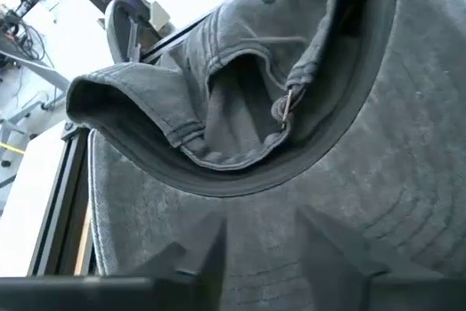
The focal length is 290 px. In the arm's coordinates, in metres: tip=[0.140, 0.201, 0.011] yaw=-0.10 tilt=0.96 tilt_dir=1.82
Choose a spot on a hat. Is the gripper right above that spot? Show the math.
Hat: pixel (319, 178)
Going straight down, the gripper lands at: (263, 217)
Error right in the image: about 0.024 m
Error up in the image: about 0.011 m
Image right, in the arm's axes = (cos(yaw), sin(yaw)) = (cos(-0.10), sin(-0.10)) = (0.995, -0.100)
Image up, in the arm's axes = (-sin(yaw), cos(yaw)) = (0.100, 0.995)
Move = error right * image right + error up * image up = 0.024 * (0.995, -0.100) + 0.011 * (0.100, 0.995) = (0.025, 0.009) m
Target = tip + move = (0.140, 0.201) + (0.025, 0.009) = (0.165, 0.210) m
Distance to move = sqrt(0.025^2 + 0.009^2) = 0.027 m
Lined up (within 0.02 m)? 0.027 >= 0.02, so no
